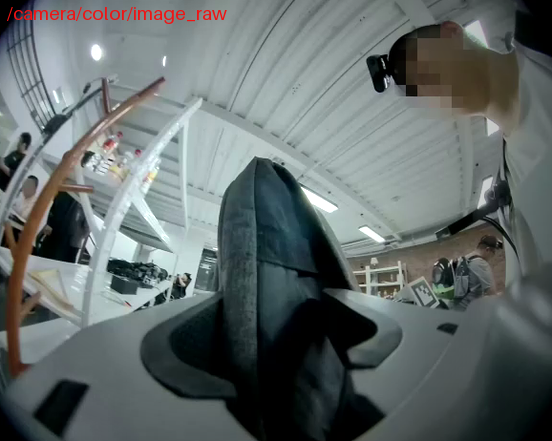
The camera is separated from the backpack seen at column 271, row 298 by 0.08 m.
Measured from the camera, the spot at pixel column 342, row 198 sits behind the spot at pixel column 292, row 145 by 0.47 m.
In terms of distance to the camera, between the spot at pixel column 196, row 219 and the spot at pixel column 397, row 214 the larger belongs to the spot at pixel column 196, row 219.
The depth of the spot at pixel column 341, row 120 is 1.21 m.
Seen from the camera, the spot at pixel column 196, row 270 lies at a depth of 3.41 m.
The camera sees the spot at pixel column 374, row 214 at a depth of 2.29 m.
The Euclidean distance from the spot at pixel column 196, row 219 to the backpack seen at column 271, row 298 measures 3.93 m.
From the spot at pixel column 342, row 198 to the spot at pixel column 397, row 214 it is 1.43 m.
